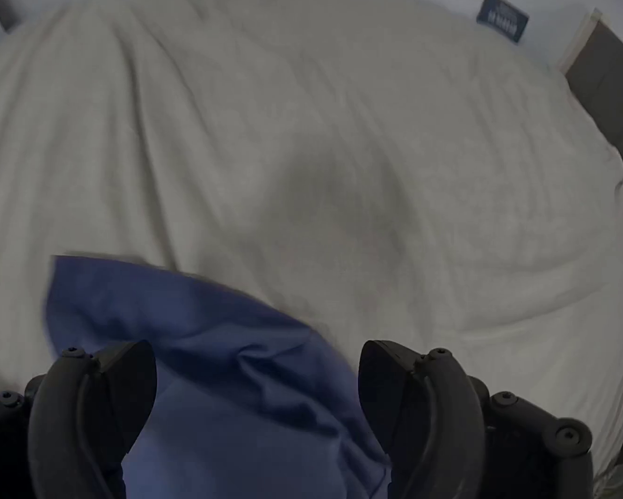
Looking at this photo, would you say pixel (83, 217) is nearer to the camera than pixel (277, 12)? Answer yes or no.
Yes.

Estimate how far from the lens pixel (369, 26) is.
0.309m.

What's the z-distance of pixel (111, 324) from the camera?
0.144m.

